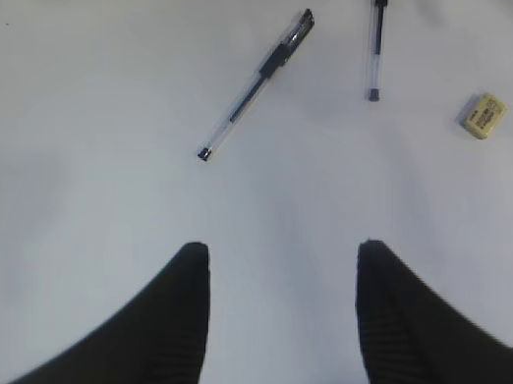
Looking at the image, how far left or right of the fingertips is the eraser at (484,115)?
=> Maybe 0.165 m right.
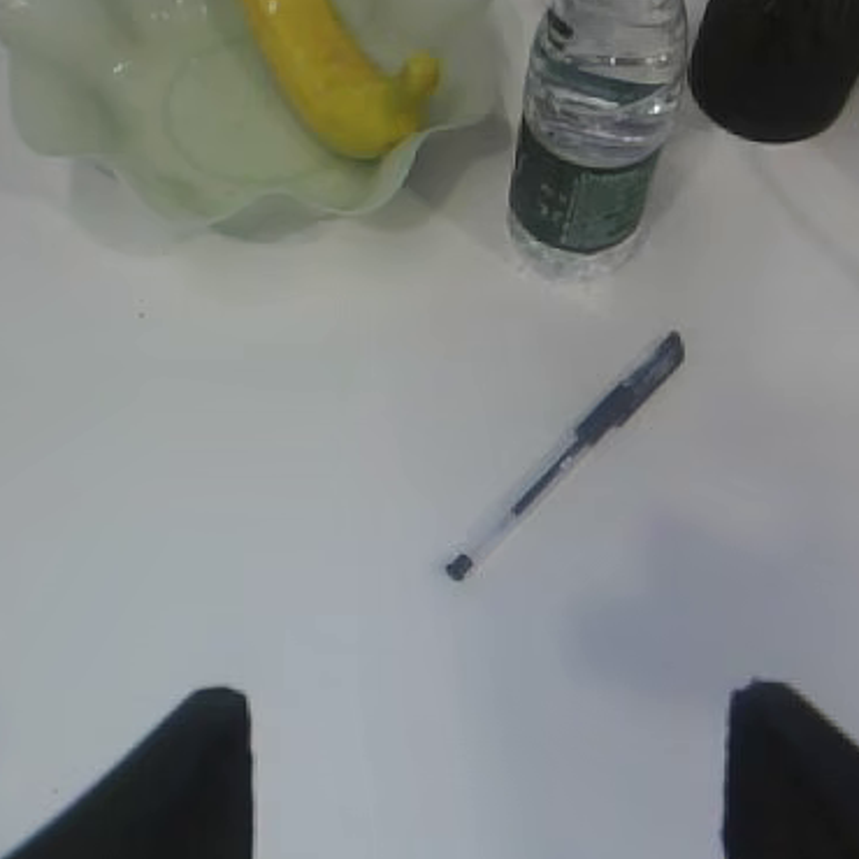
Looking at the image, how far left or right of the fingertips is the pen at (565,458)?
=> Maybe 0.036 m right.
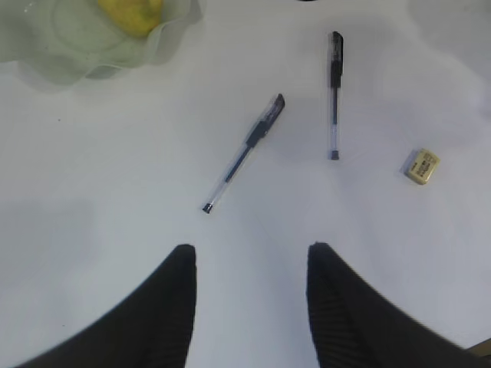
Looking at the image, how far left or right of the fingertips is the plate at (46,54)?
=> Maybe 0.217 m left.
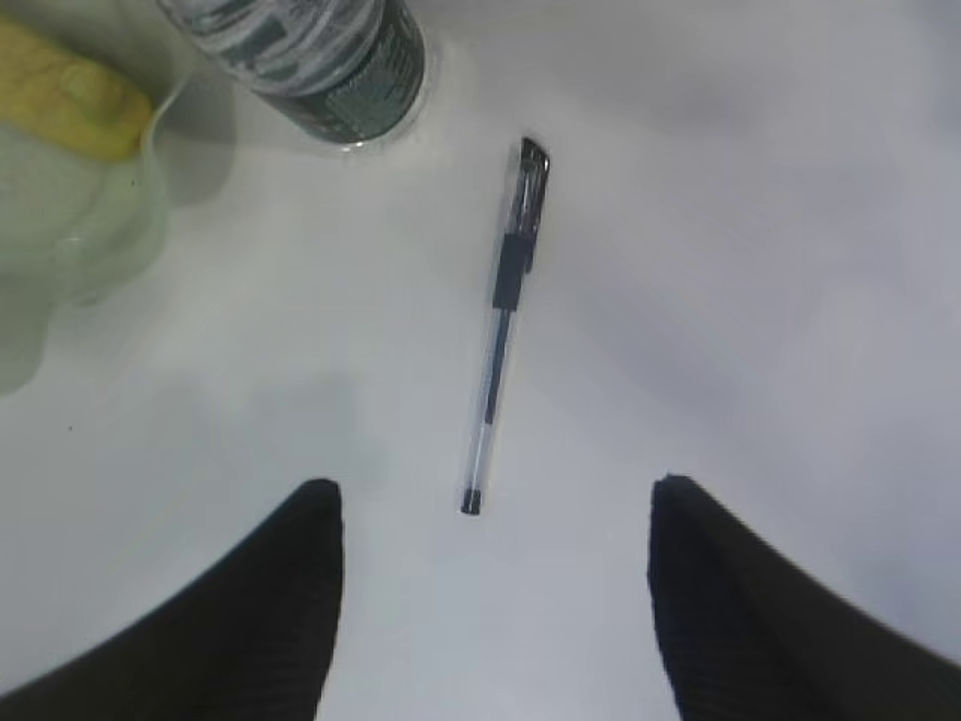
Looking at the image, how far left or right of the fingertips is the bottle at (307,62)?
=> Maybe 0.053 m left.
